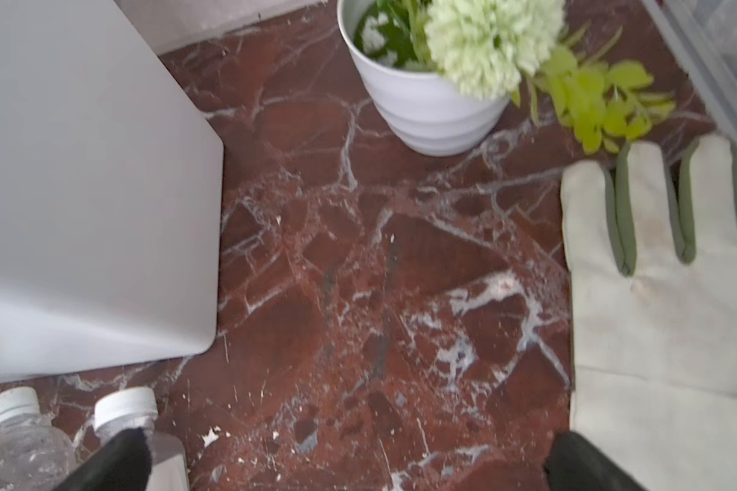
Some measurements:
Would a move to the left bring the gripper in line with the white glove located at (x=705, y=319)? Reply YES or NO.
NO
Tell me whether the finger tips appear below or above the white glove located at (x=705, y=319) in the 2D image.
below
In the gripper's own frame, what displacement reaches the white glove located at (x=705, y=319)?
right by 21.8 cm, down by 7.2 cm, forward by 12.5 cm
